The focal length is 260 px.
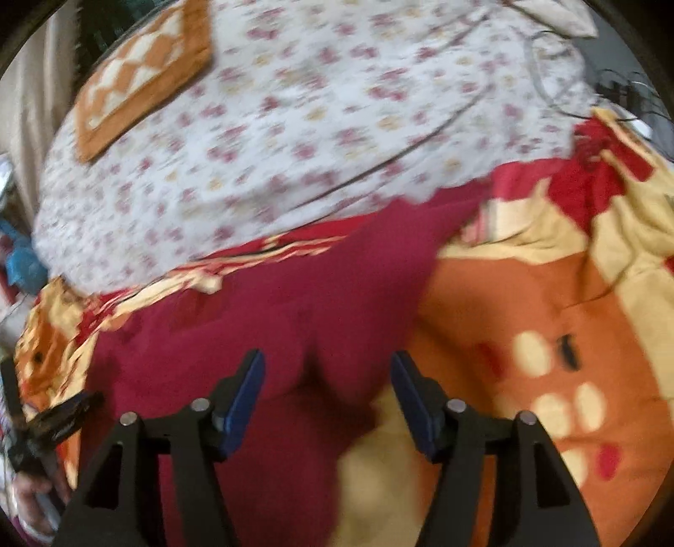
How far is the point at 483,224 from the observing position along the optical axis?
0.724 ft

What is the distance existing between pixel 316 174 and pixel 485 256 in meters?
0.220

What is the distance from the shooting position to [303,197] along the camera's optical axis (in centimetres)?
32.1

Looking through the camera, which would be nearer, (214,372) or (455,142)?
(214,372)

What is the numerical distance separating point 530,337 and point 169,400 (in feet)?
1.029

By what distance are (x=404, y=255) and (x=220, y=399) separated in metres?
0.144

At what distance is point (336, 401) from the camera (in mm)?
155

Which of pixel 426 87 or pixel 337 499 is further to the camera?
pixel 426 87

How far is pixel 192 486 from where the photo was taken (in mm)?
41

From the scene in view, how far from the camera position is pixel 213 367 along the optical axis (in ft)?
0.690

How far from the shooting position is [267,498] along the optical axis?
0.114 metres

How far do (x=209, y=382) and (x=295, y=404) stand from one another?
0.296ft

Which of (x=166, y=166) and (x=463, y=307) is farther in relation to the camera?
(x=166, y=166)

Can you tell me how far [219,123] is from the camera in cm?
32.1

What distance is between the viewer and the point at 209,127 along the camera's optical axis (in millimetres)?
324

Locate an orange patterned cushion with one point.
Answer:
(139, 80)

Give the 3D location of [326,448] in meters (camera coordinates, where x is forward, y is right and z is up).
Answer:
(0.135, 0.001, -0.098)

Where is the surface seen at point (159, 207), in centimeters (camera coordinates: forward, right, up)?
(35.8, -28.4, 13.7)
